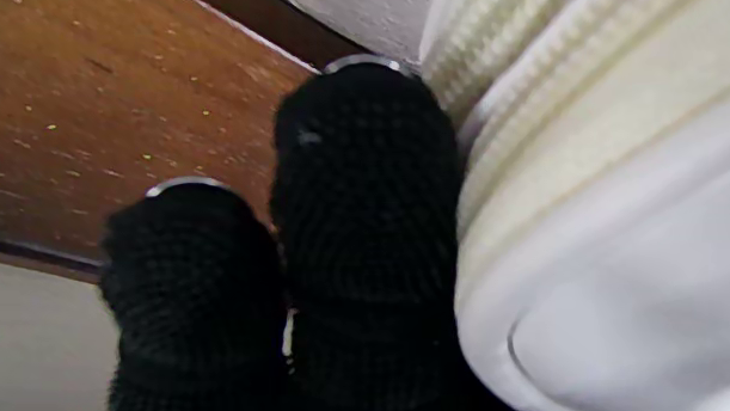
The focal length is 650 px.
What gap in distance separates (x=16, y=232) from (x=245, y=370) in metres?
0.126

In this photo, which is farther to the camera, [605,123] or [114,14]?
[114,14]

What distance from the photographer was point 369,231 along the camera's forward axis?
7.3 cm

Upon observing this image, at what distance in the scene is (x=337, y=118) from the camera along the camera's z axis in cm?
7.1

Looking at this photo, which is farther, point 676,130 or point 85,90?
point 85,90

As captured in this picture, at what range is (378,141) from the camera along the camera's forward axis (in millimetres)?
70

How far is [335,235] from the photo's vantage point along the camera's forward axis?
0.242ft

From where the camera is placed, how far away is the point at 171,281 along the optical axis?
0.083 m

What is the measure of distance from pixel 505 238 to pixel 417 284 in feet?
0.042

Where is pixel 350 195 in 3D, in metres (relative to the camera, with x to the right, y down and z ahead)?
(-0.001, -0.001, 0.071)

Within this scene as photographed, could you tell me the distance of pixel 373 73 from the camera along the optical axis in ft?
0.239

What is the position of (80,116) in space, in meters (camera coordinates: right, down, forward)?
(-0.062, -0.020, 0.155)

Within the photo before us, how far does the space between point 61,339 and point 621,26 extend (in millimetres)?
253

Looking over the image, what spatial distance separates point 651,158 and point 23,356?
0.271m

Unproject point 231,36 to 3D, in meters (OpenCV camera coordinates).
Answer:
(-0.027, -0.035, 0.140)

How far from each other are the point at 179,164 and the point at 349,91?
0.112 metres

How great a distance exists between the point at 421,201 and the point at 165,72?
93 mm

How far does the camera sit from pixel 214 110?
0.159 m

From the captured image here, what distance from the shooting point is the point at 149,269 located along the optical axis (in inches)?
3.29

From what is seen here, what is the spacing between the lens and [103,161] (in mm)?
170
